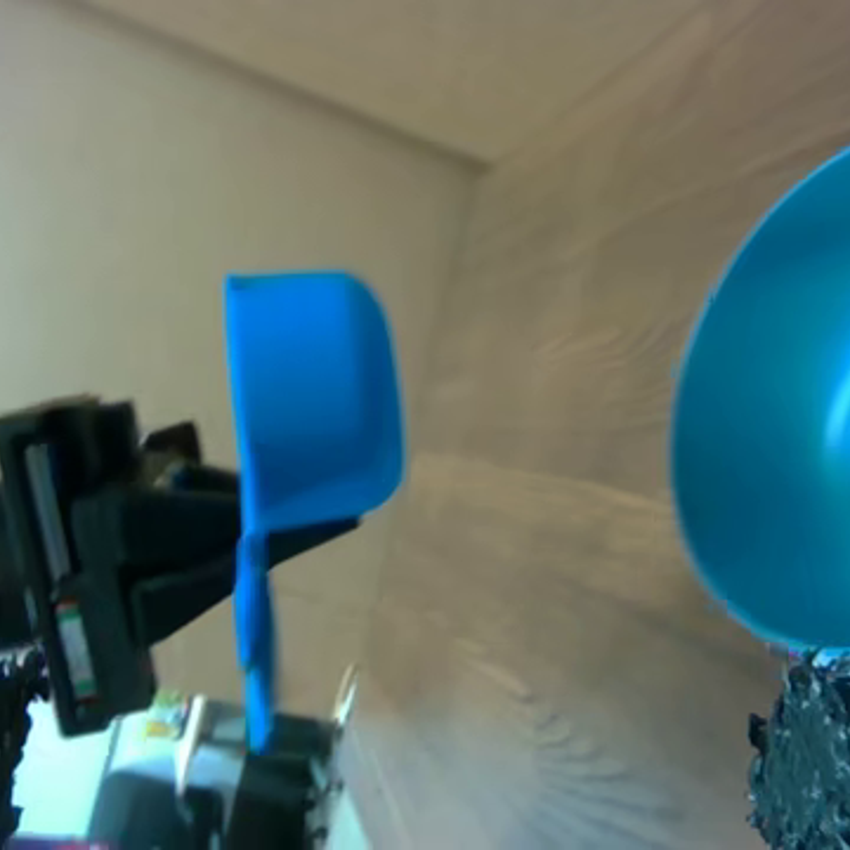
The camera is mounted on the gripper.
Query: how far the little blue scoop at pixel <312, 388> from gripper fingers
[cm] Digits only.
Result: 14
